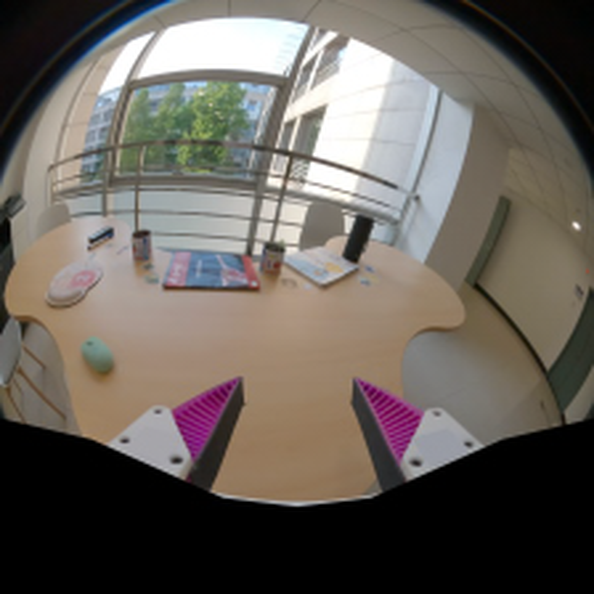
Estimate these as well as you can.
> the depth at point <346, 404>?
41.5 cm.
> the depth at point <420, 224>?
206.8 cm.
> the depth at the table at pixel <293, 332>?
54.8 cm.
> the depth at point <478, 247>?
207.1 cm.
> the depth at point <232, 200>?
185.8 cm.
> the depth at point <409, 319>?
73.5 cm.
